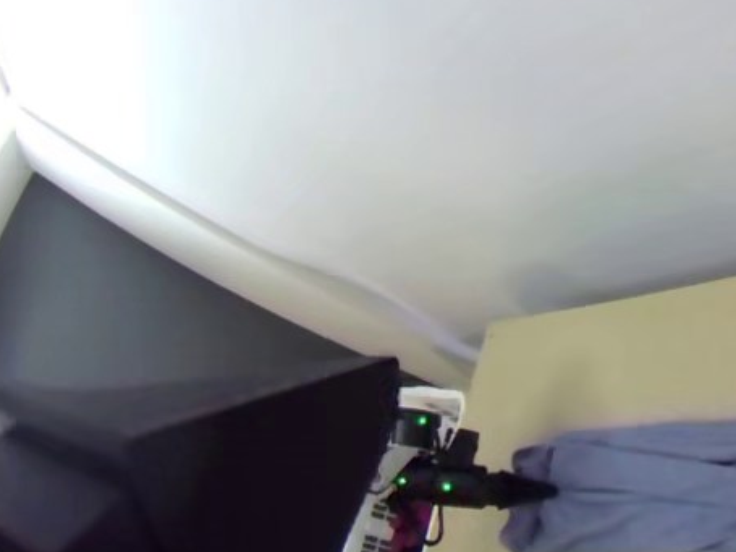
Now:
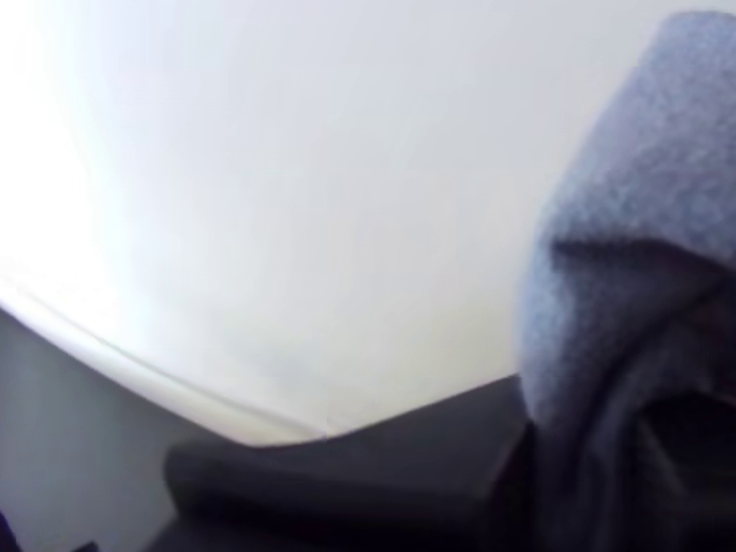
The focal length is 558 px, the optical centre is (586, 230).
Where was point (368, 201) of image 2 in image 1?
[540, 42]
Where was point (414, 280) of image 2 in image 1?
[553, 125]
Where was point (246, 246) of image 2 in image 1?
[386, 83]
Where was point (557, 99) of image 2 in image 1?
out of view
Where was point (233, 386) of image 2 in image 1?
[300, 243]
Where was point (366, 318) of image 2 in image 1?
[486, 162]
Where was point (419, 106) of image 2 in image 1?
out of view
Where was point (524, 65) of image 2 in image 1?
out of view
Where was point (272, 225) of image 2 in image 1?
[427, 61]
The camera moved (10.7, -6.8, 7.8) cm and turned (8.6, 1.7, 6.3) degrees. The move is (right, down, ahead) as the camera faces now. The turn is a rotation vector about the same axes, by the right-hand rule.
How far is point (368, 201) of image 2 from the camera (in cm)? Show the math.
Match in image 1: (540, 42)
Lens distortion: too large to triangulate
Depth by eye ≈ 43.0 cm
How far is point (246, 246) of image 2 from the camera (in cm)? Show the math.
Match in image 1: (386, 83)
Lens distortion: too large to triangulate
Depth by eye ≈ 51.0 cm
